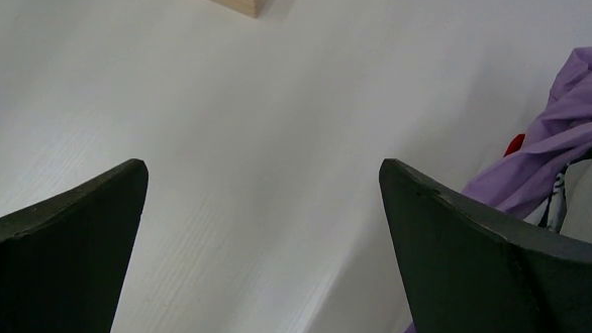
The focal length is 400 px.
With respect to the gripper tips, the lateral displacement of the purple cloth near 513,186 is 171mm right.
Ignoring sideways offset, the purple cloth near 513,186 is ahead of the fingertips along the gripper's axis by 55mm.
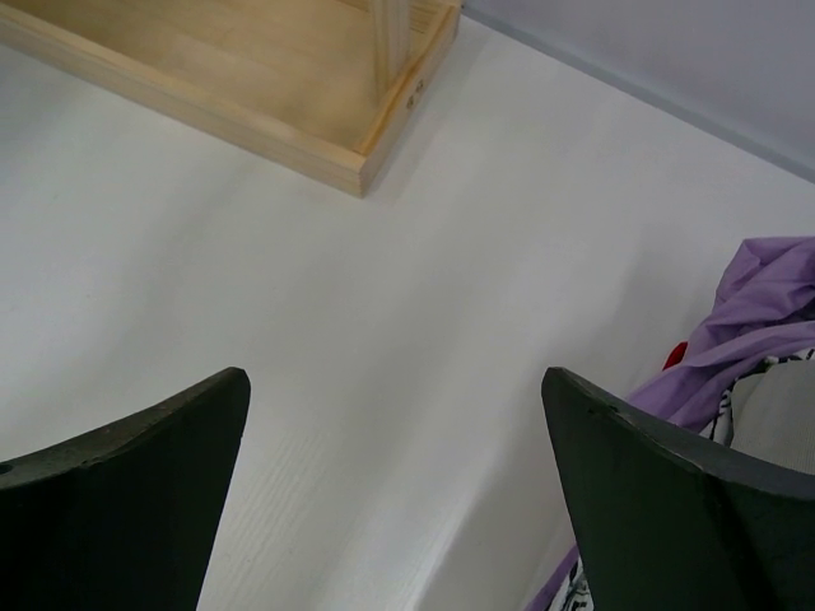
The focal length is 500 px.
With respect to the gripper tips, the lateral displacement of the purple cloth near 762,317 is 220mm right.
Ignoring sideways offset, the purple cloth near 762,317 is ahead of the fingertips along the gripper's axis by 108mm.
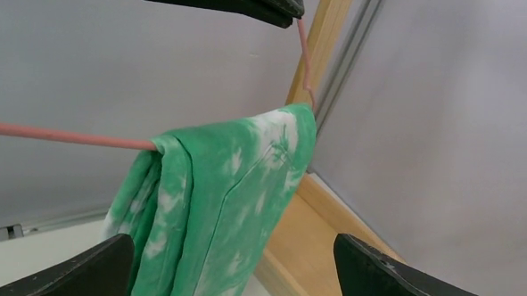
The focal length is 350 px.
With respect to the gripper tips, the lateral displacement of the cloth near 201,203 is 22mm left.
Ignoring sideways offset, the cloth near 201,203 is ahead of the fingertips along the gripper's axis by 57mm.
